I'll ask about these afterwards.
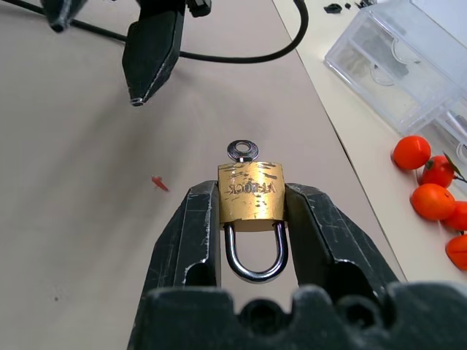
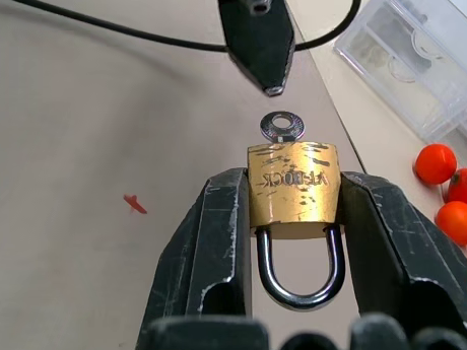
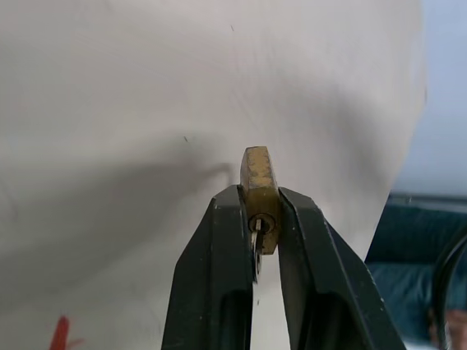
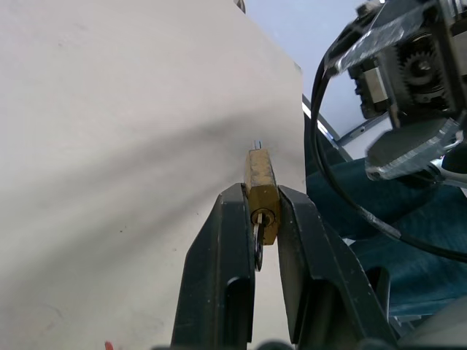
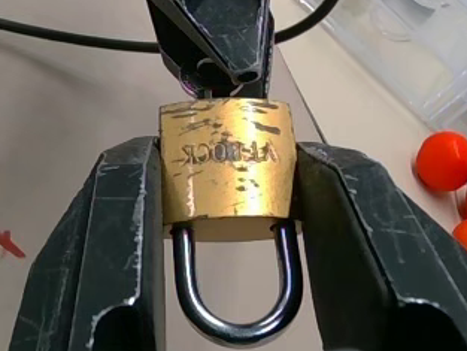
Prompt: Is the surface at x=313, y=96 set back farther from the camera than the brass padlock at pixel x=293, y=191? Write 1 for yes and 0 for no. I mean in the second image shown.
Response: 1

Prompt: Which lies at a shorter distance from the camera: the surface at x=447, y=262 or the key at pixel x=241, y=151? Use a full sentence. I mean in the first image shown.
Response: Comparing the surface at x=447, y=262 with the key at pixel x=241, y=151, the nearer to the camera is the key at pixel x=241, y=151.

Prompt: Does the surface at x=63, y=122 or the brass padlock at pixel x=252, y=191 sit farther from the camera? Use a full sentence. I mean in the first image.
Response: From the camera's viewpoint, the farther of the surface at x=63, y=122 and the brass padlock at pixel x=252, y=191 is the surface at x=63, y=122.

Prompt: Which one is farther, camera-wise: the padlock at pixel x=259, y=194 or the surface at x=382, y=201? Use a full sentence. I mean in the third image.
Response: For the padlock at pixel x=259, y=194 versus the surface at x=382, y=201, the deeper object is the surface at x=382, y=201.

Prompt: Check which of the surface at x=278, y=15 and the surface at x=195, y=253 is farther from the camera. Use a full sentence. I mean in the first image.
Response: Between the surface at x=278, y=15 and the surface at x=195, y=253, the greater distance from the camera belongs to the surface at x=278, y=15.

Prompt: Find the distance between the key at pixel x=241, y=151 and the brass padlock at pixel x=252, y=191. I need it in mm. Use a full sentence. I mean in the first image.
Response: In the real scene, the key at pixel x=241, y=151 and the brass padlock at pixel x=252, y=191 are separated by 22 mm, point to point.

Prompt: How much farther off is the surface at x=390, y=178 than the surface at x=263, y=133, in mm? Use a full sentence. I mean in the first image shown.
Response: The surface at x=390, y=178 is more remote from the camera than the surface at x=263, y=133 by 46 mm.

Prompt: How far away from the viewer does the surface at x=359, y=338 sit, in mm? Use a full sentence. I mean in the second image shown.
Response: In camera coordinates, the surface at x=359, y=338 has a depth of 50 mm.

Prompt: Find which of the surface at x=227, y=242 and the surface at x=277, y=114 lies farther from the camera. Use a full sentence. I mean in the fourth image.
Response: Of the surface at x=227, y=242 and the surface at x=277, y=114, the one with the larger depth is the surface at x=277, y=114.

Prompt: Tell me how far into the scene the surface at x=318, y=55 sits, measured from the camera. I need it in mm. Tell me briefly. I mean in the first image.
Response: The camera depth at the surface at x=318, y=55 is 432 mm.

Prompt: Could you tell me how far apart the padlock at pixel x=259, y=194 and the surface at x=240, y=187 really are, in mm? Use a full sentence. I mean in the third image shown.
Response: Taking depth into account, the padlock at pixel x=259, y=194 and the surface at x=240, y=187 are 15 mm apart.

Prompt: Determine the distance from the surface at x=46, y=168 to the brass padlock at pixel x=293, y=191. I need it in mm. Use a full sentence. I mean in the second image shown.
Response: In the real scene, the surface at x=46, y=168 and the brass padlock at pixel x=293, y=191 are separated by 170 mm, point to point.

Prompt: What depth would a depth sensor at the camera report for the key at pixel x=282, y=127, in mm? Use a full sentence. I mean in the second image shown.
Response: The z-distance from the camera to the key at pixel x=282, y=127 is 111 mm.

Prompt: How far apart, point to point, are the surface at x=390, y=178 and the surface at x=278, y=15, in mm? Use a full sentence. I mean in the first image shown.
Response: The distance from the surface at x=390, y=178 to the surface at x=278, y=15 is 301 mm.

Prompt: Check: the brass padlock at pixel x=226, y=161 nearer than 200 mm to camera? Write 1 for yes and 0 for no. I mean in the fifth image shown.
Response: 1

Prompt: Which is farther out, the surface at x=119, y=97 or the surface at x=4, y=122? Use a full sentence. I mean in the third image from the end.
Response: Ranking the surface at x=119, y=97 and the surface at x=4, y=122 by depth, the farther comes out as the surface at x=119, y=97.

